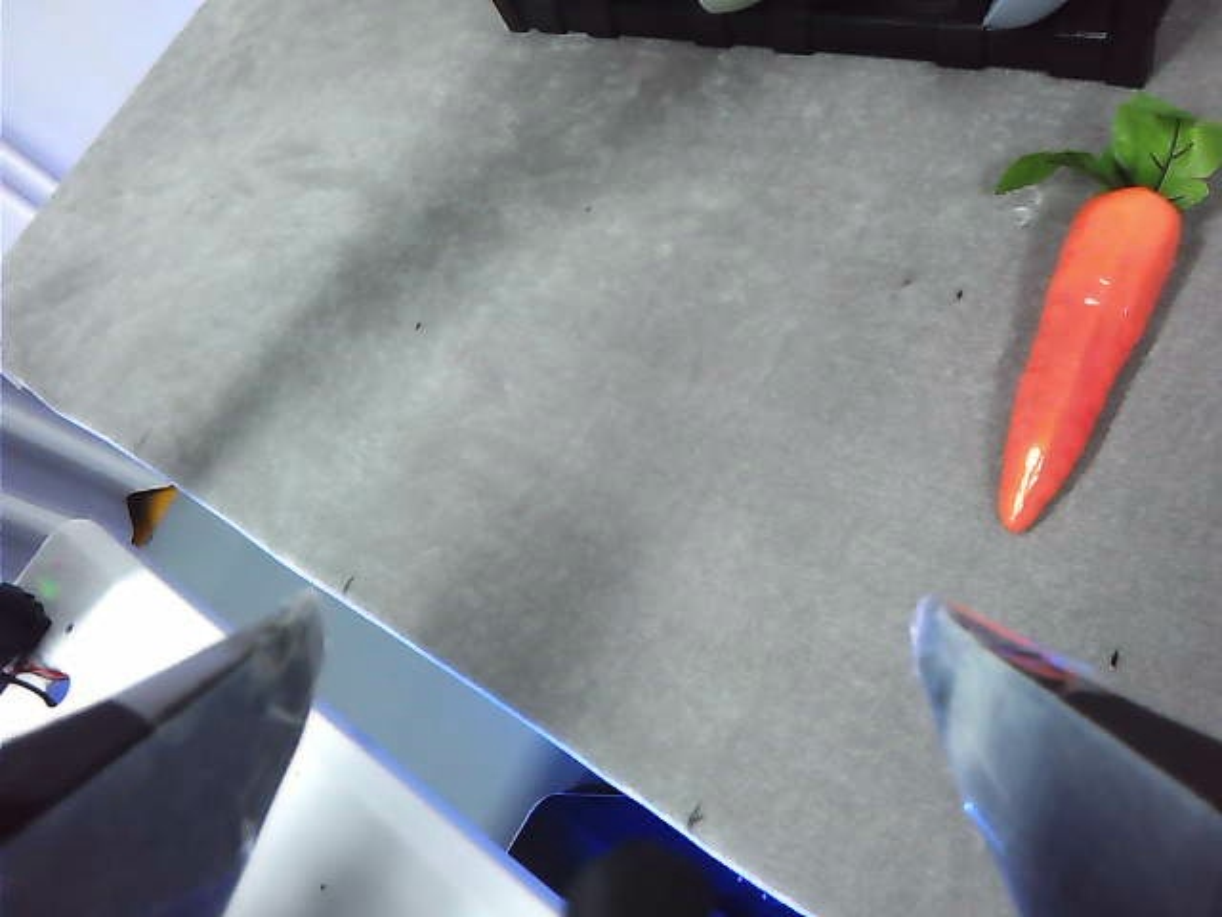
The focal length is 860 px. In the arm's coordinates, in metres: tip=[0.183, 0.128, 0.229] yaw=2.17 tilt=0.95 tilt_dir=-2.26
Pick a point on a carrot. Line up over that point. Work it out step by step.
Carrot: pixel (1159, 161)
Where the gripper would land: (833, 817)
Error right in the image: about 0.159 m
Error up in the image: about 0.233 m
Image right, in the arm's axes = (cos(yaw), sin(yaw)) = (cos(2.17), sin(2.17)) = (-0.564, 0.826)
Image up, in the arm's axes = (-sin(yaw), cos(yaw)) = (-0.826, -0.564)
Move = error right * image right + error up * image up = 0.159 * (-0.564, 0.826) + 0.233 * (-0.826, -0.564) = (-0.282, 0.000) m
Goal = tip + move = (0.183, 0.128) + (-0.282, 0.000) = (-0.099, 0.128) m
Distance to move = sqrt((-0.282)^2 + 0.000^2) = 0.282 m
Already lined up (within 0.02 m)? 0.282 >= 0.02, so no
